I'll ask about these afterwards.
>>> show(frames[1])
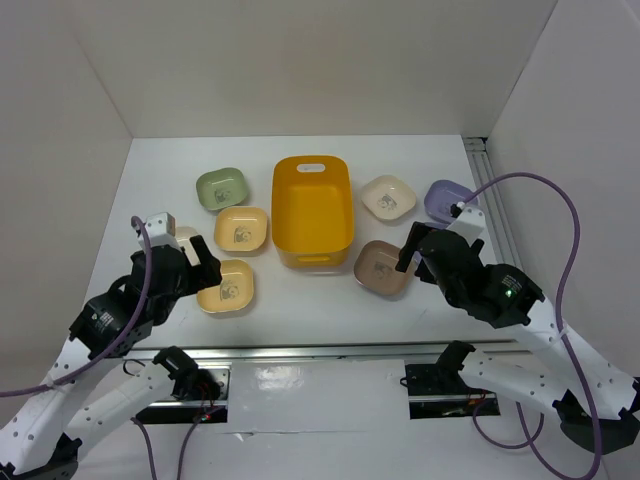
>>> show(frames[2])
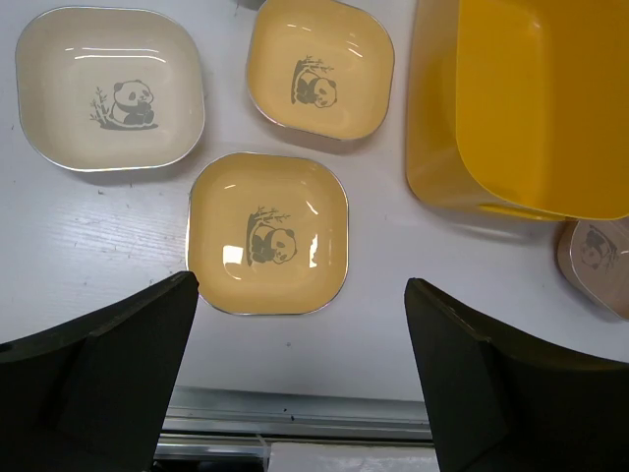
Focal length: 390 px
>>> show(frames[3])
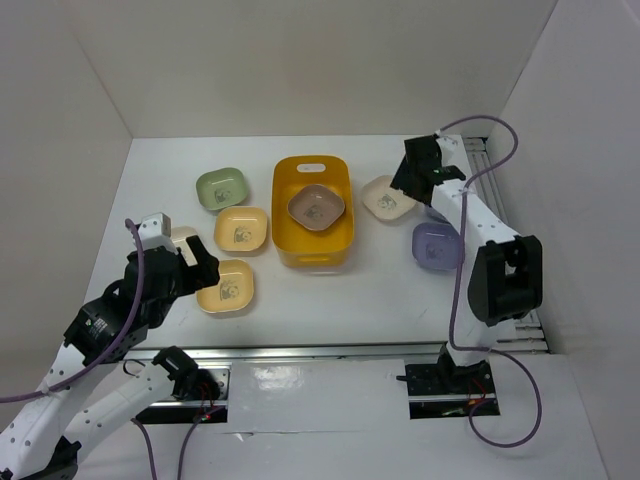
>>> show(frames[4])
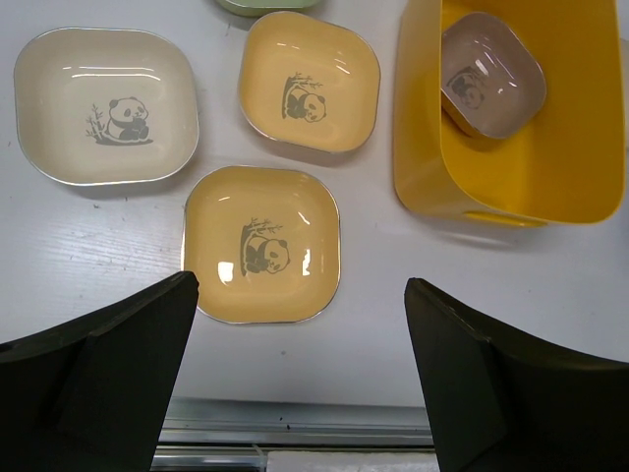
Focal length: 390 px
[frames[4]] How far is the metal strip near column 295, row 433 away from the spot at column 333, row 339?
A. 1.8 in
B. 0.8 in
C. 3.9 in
C
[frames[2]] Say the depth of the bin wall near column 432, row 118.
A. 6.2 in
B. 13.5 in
B
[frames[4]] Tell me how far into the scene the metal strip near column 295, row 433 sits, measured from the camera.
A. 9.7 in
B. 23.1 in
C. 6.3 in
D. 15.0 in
D
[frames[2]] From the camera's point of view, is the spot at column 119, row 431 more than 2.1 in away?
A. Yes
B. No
A
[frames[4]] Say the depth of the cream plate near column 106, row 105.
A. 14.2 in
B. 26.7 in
A
